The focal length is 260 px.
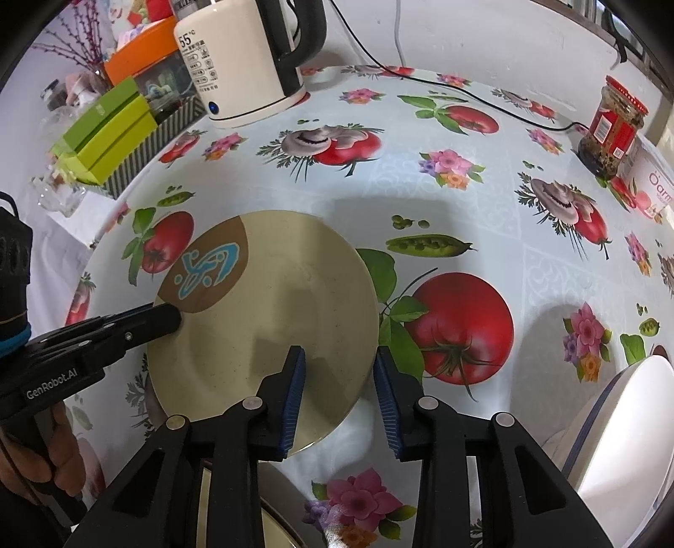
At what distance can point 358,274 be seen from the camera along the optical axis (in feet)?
0.43

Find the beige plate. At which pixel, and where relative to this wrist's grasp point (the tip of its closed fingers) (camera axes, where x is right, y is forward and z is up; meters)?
(270, 312), offset (-0.039, 0.015, 0.022)

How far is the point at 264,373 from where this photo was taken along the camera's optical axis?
13.1 cm

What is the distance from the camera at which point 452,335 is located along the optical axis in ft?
0.44

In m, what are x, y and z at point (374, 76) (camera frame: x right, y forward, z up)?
(0.059, 0.300, 0.326)

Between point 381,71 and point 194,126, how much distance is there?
0.31 metres

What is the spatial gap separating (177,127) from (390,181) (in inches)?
14.86

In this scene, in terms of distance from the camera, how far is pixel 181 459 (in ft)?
0.16

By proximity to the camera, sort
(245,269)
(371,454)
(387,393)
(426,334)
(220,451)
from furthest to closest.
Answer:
(245,269)
(426,334)
(371,454)
(387,393)
(220,451)

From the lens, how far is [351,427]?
12.1cm

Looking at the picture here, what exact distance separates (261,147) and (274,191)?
0.08 meters

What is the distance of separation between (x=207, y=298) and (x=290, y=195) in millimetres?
101

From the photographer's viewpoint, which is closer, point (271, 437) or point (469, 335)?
point (271, 437)

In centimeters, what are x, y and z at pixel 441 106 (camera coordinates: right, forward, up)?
(12.8, 24.0, 22.0)

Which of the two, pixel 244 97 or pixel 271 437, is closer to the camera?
pixel 271 437

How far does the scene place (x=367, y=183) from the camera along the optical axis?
0.620 ft

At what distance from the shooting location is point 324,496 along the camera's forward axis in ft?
0.34

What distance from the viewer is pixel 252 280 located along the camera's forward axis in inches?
6.07

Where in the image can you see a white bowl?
(624, 426)
